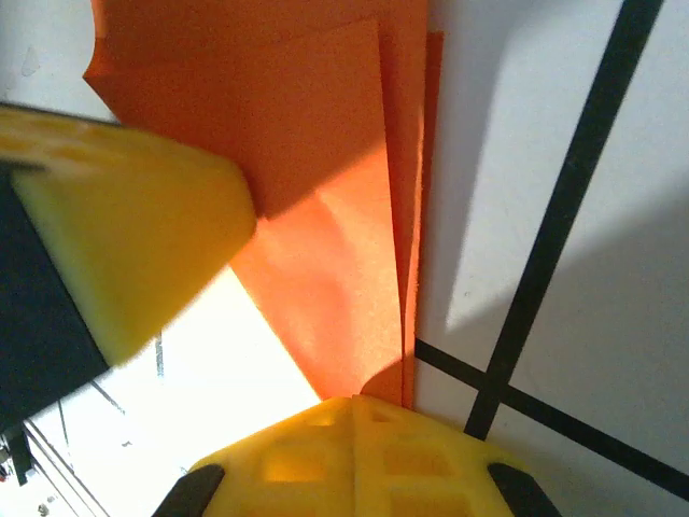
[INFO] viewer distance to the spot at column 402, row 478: 6 centimetres
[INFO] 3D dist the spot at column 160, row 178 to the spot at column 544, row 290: 6 centimetres
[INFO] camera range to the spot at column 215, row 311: 12 centimetres
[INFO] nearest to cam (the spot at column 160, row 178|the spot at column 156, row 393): the spot at column 160, row 178
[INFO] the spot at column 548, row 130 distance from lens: 6 centimetres
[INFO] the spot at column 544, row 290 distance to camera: 6 centimetres
